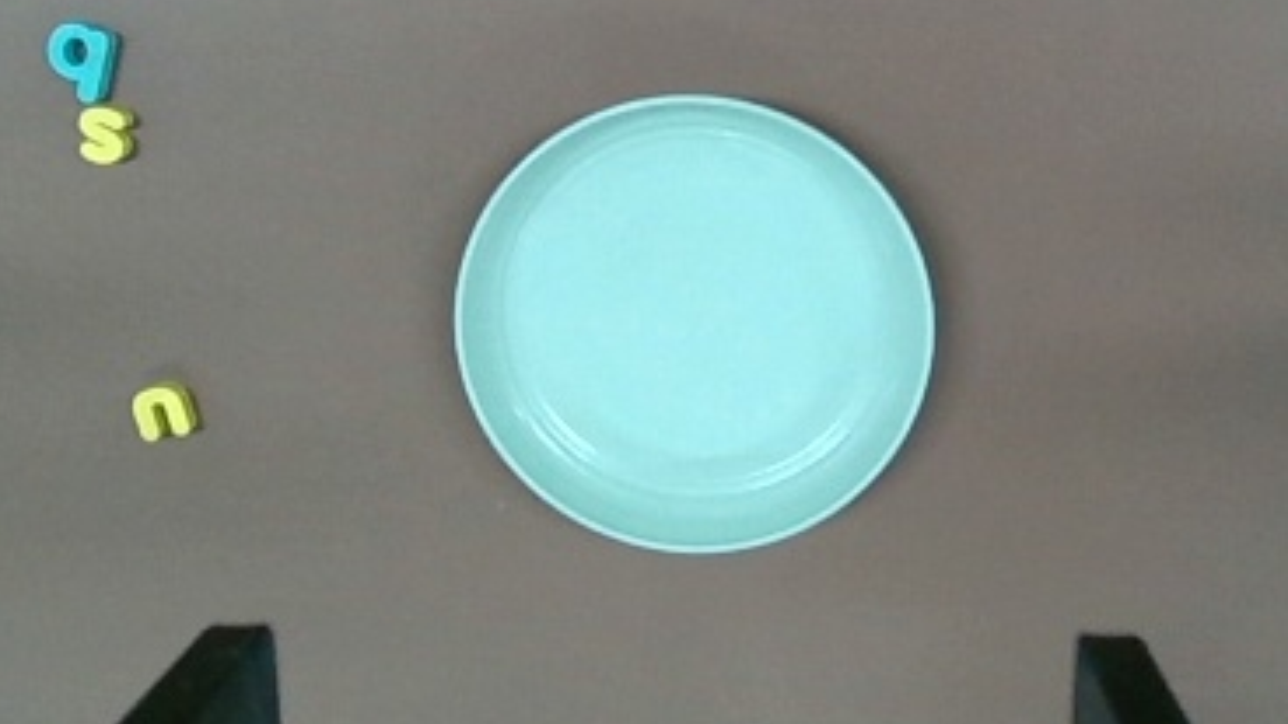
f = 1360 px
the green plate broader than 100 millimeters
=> Yes.
